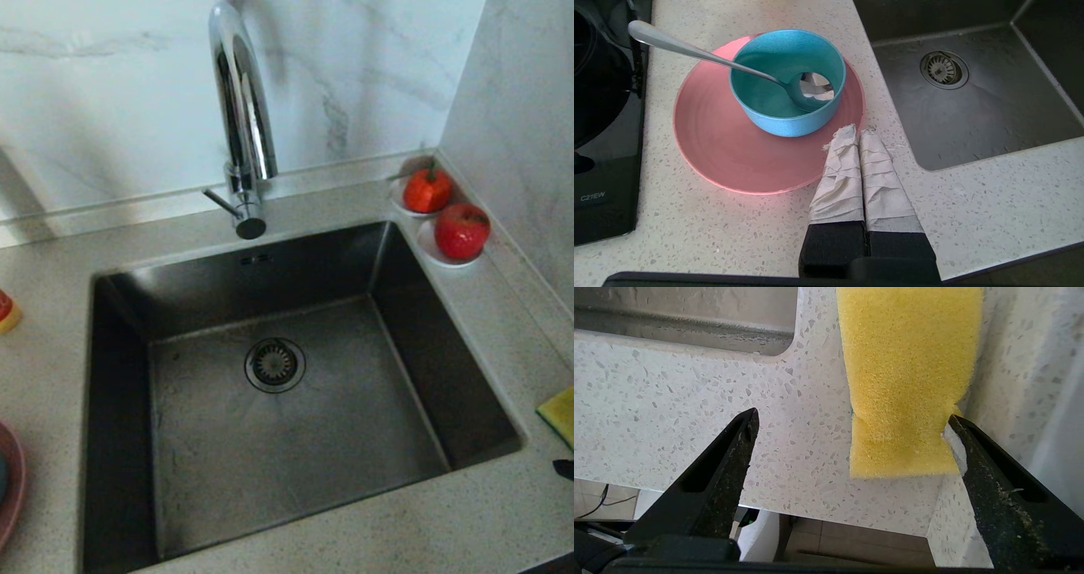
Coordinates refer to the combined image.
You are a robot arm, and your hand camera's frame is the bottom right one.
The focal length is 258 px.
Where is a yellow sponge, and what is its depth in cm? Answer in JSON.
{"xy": [909, 378], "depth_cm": 13.3}
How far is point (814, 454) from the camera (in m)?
0.17
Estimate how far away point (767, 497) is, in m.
0.18
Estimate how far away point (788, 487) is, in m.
0.18
